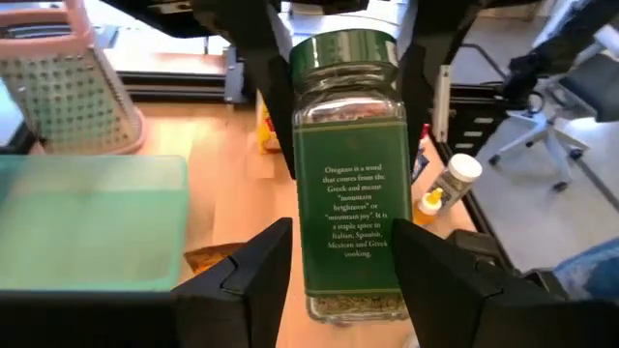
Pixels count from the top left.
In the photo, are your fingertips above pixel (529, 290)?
Yes.
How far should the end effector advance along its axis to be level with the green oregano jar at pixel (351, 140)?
15 millimeters.
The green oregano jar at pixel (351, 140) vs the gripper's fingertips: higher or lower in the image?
Higher.
